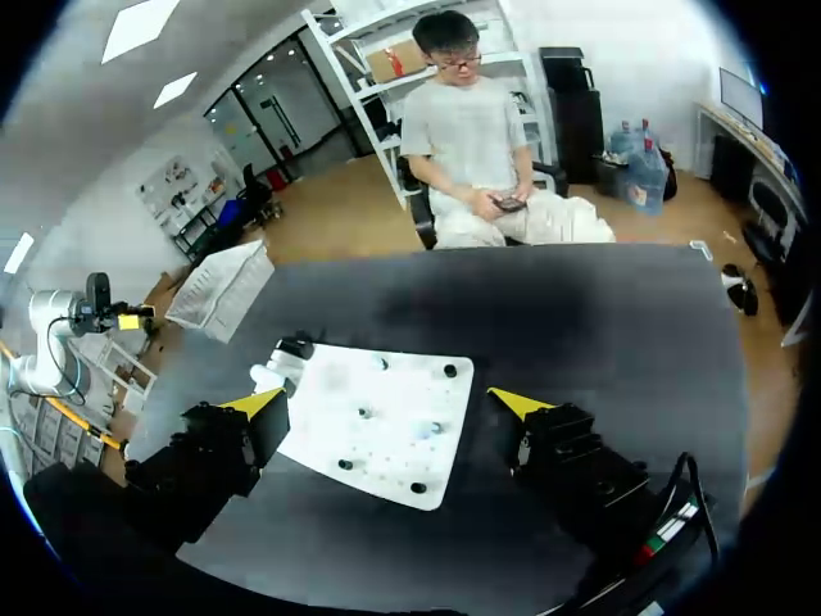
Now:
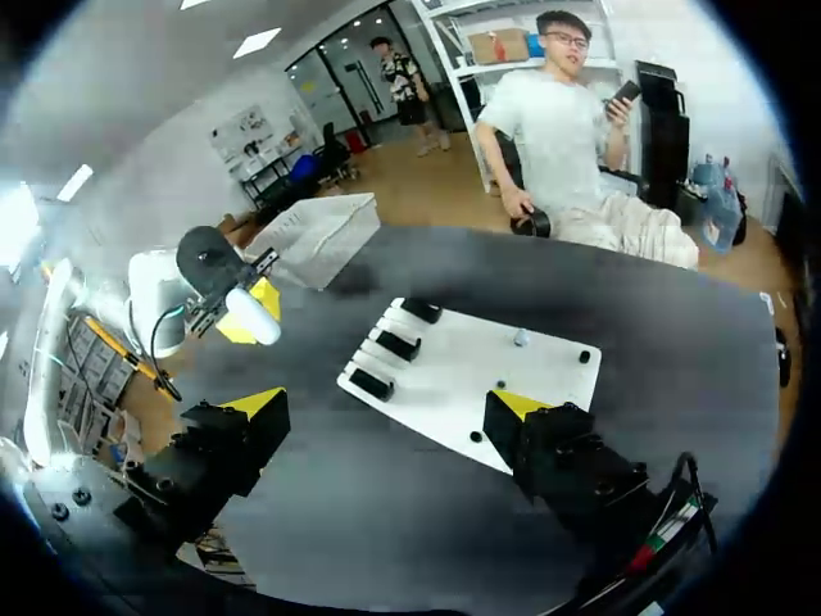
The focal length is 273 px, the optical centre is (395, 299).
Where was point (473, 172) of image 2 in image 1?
[389, 191]
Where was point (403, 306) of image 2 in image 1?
[281, 346]
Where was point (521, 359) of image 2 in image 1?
[386, 383]
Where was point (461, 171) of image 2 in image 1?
[378, 192]
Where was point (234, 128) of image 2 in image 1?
[160, 181]
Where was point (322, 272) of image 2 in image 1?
[225, 325]
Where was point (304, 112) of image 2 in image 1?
[225, 156]
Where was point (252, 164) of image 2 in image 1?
[179, 217]
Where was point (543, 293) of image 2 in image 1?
[412, 309]
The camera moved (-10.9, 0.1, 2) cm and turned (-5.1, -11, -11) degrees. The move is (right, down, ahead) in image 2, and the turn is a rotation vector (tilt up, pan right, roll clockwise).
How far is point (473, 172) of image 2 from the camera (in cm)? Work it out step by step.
In image 1: (389, 191)
Lens distortion: too large to triangulate
Estimated depth ≈ 224.4 cm
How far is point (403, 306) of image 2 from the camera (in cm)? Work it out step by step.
In image 1: (281, 346)
Lens distortion: too large to triangulate
Estimated depth ≈ 37.0 cm
